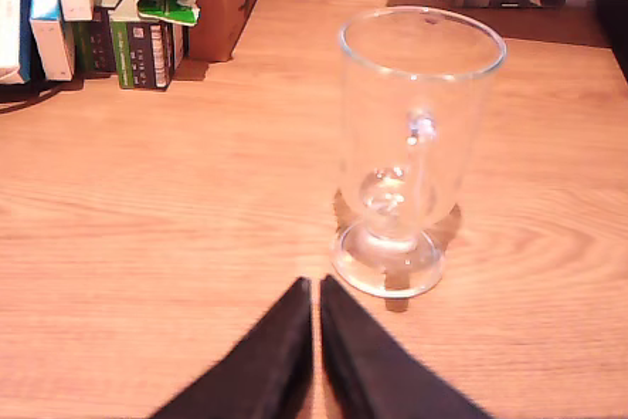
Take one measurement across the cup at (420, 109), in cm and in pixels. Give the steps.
Actual size ≈ 12.5 cm
Endpoints: (416, 294), (423, 7)
Apparent size = √((423 - 416)² + (294 - 7)²) = 287 px
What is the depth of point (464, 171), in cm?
25.9
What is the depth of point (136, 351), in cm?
25.4
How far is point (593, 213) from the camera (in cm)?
33.7
